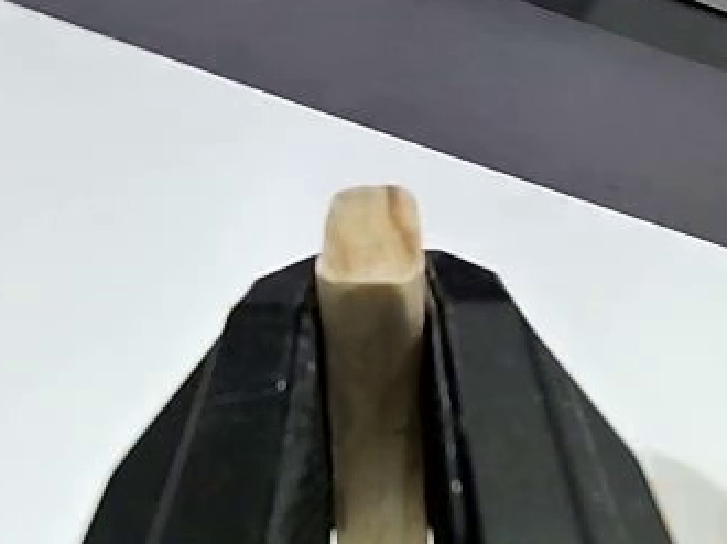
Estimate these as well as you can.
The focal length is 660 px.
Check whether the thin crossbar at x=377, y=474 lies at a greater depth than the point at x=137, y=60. No.
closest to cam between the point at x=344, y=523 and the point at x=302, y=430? The point at x=302, y=430.
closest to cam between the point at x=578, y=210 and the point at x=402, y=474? The point at x=402, y=474.
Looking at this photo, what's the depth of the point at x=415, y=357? Approx. 7.6 cm.
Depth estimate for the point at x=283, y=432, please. Approx. 6.3 cm.
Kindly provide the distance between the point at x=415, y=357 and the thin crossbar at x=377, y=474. Approx. 1.7 cm.
